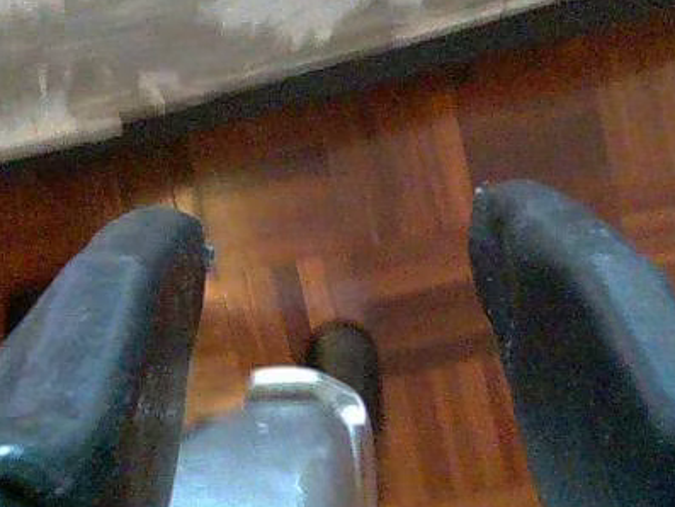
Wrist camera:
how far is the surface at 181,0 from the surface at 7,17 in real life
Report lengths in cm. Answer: Straight line: 8.3 cm.
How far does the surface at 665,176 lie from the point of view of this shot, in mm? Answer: About 681 mm from the camera.
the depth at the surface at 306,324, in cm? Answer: Around 68.9 cm.
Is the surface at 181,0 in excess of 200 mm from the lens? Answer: Yes.
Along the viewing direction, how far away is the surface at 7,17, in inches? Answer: Its depth is about 12.5 in.
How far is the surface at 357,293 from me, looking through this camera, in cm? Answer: Maybe 68.6 cm.
